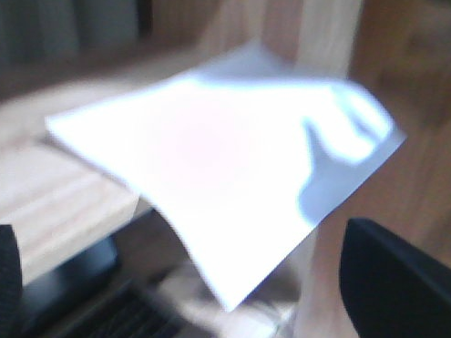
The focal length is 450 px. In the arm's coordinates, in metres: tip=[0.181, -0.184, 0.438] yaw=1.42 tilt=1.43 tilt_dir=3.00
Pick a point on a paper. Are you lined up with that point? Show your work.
Paper: pixel (227, 177)
Going straight down, the gripper lands: below the picture
Offset right in the picture ≈ 0.043 m
Offset up in the picture ≈ 0.207 m
Picture right, in the arm's axes = (cos(yaw), sin(yaw)) = (cos(1.42), sin(1.42)) = (0.150, 0.989)
Picture up, in the arm's axes = (-sin(yaw), cos(yaw)) = (-0.989, 0.150)
Move = offset right × picture right + offset up × picture up = 0.043 × (0.150, 0.989) + 0.207 × (-0.989, 0.150) = (-0.198, 0.074) m
New position = tip + move = (0.181, -0.184) + (-0.198, 0.074) = (-0.017, -0.110) m
Length of the move = √((-0.198)² + 0.074²) = 0.211 m
Lined up (within 0.02 m)? 0.211 ≥ 0.02, so no
